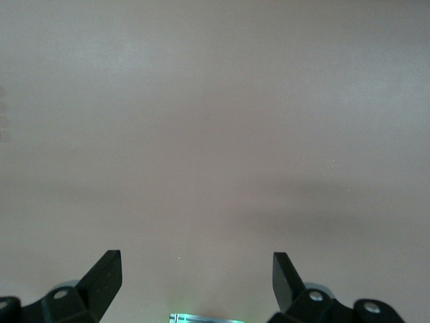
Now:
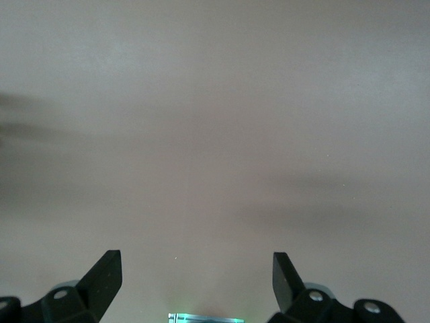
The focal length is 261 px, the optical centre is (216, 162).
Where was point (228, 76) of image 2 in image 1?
[238, 79]
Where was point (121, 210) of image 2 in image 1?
[126, 208]
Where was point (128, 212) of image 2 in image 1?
[133, 210]
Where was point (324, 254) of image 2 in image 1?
[326, 258]
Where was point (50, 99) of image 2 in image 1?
[60, 95]
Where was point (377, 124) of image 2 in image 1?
[383, 132]
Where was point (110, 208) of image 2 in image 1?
[115, 206]
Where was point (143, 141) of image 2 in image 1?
[151, 140]
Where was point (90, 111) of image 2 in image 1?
[100, 108]
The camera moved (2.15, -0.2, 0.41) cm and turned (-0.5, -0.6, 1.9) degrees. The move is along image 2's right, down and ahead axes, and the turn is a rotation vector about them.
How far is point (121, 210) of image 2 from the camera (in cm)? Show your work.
In image 1: (126, 208)
Lens distortion: small
Without the rotation = (126, 208) rotated by (0.5, 0.6, -1.9) degrees = (131, 208)
Disparity in x = 131 - 121 = 10 px
Pixels from centre = 131 - 216 = -85 px
Depth = (focal length · move right - pixels from centre · move ahead) / disparity = (261 · 2.15 - (-85) · 0.41) / 10 = (561.15 - (-34.85)) / 10 = 596 / 10 = 59.6 cm
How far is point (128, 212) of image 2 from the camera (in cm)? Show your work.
In image 1: (133, 210)
Lens distortion: small
Without the rotation = (133, 210) rotated by (0.5, 0.6, -1.9) degrees = (138, 210)
Disparity in x = 138 - 128 = 10 px
Pixels from centre = 138 - 216 = -78 px
Depth = (focal length · move right - pixels from centre · move ahead) / disparity = (261 · 2.15 - (-78) · 0.41) / 10 = (561.15 - (-31.98)) / 10 = 593.13 / 10 = 59.3 cm
